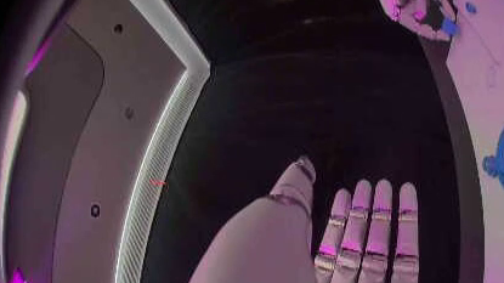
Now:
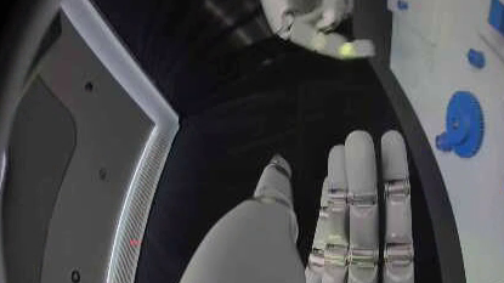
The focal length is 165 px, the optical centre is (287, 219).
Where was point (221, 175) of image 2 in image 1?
[250, 128]
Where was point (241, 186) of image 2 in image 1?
[269, 143]
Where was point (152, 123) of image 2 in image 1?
[183, 66]
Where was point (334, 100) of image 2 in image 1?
[376, 76]
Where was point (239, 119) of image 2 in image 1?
[274, 75]
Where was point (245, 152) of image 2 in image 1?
[278, 109]
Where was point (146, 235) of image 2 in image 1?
[168, 177]
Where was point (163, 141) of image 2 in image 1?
[193, 85]
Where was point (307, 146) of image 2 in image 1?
[343, 117]
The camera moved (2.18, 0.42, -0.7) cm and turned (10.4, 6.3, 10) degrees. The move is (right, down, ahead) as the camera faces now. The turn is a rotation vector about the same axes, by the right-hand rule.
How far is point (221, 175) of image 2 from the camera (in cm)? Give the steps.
In image 1: (250, 128)
Lens distortion: too large to triangulate
Depth ~ 91.3 cm
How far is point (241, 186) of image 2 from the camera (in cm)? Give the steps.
In image 1: (269, 143)
Lens distortion: too large to triangulate
Depth ~ 83.5 cm
